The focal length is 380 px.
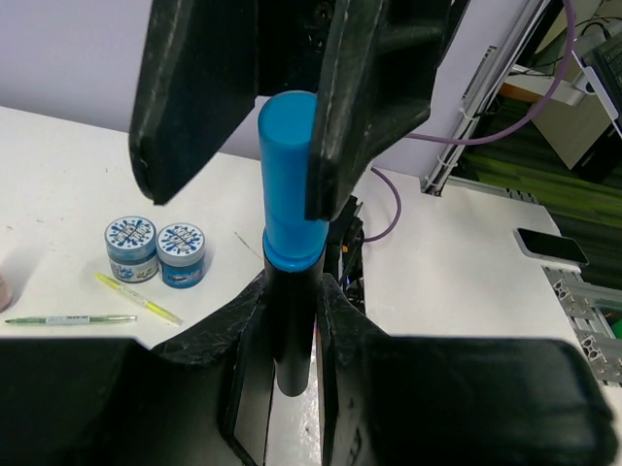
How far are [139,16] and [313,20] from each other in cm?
67.6

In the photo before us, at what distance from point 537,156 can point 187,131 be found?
139.91 inches

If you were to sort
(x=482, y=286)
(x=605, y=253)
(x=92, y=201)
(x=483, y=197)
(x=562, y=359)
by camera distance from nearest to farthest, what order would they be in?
(x=562, y=359) < (x=92, y=201) < (x=482, y=286) < (x=483, y=197) < (x=605, y=253)

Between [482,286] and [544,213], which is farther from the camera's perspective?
[544,213]

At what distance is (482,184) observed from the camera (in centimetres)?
92.0

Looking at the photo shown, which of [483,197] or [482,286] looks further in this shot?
[483,197]

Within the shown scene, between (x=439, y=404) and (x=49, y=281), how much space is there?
59.4cm

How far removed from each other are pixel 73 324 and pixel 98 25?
1.699ft

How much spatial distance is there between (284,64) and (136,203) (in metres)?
0.582

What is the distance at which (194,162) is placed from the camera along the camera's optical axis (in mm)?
74

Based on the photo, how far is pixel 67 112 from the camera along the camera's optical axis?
776 mm

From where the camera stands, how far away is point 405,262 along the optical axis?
681 millimetres

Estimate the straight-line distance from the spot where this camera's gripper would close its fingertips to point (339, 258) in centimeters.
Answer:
44.5

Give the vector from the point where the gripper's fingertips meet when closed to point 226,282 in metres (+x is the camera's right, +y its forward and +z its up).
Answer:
(-0.118, 0.416, -0.051)

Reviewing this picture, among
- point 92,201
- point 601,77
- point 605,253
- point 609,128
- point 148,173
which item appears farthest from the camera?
point 609,128

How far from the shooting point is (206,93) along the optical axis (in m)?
0.075

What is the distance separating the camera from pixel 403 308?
0.611 m

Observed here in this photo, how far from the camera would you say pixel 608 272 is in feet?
7.159

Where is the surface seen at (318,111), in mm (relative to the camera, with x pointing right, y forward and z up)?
(1, 65, 21)

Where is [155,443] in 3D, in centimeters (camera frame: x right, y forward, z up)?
(-1.3, 3.2, -1.8)

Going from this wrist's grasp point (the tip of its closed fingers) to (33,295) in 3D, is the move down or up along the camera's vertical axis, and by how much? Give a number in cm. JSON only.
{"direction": "down", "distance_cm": 5.9}

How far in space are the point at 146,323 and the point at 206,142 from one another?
1.559 ft

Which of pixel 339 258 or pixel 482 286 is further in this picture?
pixel 482 286

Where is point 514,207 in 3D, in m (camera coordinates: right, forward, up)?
(0.473, 0.882, 0.068)

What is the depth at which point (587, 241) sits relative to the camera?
235.4 centimetres

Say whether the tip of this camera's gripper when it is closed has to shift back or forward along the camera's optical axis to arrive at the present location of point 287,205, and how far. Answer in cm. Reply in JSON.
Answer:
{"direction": "back", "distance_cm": 6.4}

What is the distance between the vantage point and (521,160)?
2.923 metres
